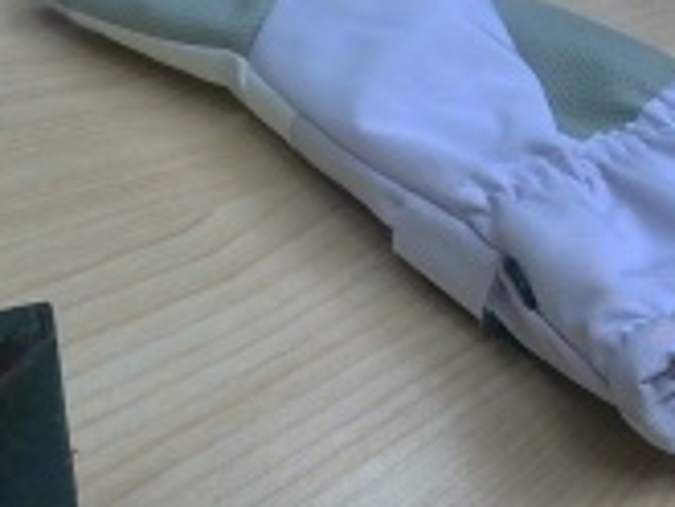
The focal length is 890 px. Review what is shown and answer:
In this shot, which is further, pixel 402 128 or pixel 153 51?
pixel 153 51

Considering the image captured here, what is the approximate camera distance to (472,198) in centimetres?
17.3

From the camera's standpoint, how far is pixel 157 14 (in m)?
0.245

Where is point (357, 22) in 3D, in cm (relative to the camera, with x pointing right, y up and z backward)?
(0.5, 5.3, -20.8)

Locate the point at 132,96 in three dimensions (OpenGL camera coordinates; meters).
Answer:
(-0.055, 0.042, -0.250)

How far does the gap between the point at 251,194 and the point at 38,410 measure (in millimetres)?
144

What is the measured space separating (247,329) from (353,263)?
32 mm

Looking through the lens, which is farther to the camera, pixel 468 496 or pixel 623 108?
pixel 623 108

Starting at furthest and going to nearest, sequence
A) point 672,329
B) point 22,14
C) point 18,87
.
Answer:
point 22,14 > point 18,87 > point 672,329

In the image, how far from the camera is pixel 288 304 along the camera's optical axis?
188mm

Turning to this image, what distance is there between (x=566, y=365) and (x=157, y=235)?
0.096 meters

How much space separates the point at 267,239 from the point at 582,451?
0.085 m

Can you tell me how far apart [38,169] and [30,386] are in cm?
15.2

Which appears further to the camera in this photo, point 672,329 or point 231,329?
point 231,329

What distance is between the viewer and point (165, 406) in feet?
0.534

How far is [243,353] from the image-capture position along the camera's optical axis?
17.5 centimetres

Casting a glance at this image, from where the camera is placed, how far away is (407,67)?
19.7cm

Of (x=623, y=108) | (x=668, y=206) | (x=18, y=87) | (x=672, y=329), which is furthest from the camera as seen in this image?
(x=18, y=87)

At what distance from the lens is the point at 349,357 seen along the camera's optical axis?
17.7 cm

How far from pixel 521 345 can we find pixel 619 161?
44 millimetres

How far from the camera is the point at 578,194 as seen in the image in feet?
0.557

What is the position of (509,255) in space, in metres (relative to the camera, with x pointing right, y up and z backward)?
(0.032, -0.001, -0.164)

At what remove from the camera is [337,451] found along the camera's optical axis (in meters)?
0.157
